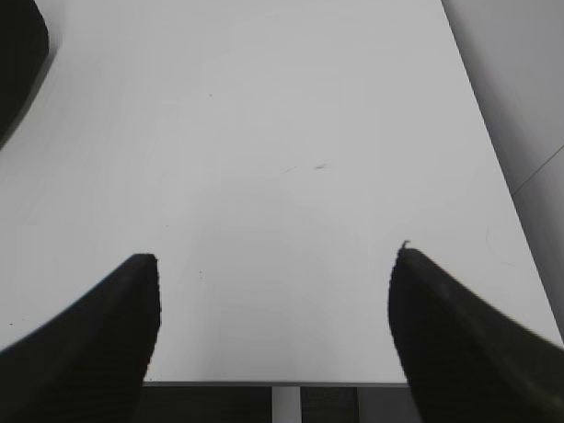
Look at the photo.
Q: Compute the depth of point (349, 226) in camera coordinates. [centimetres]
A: 35.2 centimetres.
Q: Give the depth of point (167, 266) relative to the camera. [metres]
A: 0.320 metres.
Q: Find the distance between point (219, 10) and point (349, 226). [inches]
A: 11.0 inches.
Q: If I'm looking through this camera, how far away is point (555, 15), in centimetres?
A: 38.9 centimetres.
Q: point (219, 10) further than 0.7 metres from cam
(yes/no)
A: No.
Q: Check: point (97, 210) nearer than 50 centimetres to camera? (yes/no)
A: Yes.
